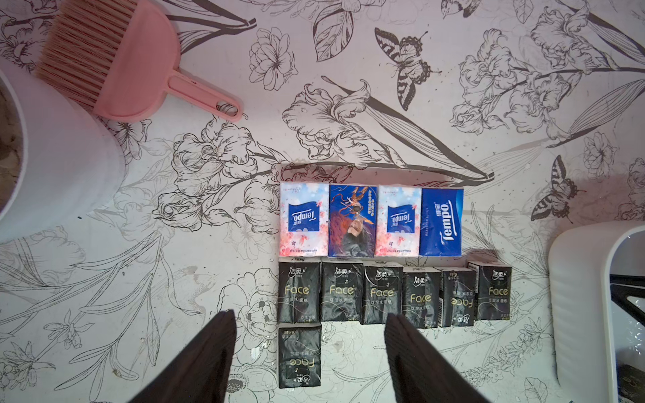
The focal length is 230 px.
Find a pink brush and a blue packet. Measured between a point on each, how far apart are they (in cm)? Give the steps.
Pink brush: pixel (111, 56), depth ≈ 23.2 cm
Blue packet: pixel (442, 202), depth ≈ 25.4 cm
Difference across the image ≈ 37.9 cm
Depth difference = 25.4 − 23.2 = 2.2 cm
Total distance = √(difference across the image² + depth difference²) = √(37.9² + 2.2²) = 38.0 cm
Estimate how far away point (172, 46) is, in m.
0.241
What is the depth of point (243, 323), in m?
0.260
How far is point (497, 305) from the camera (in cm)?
27.3
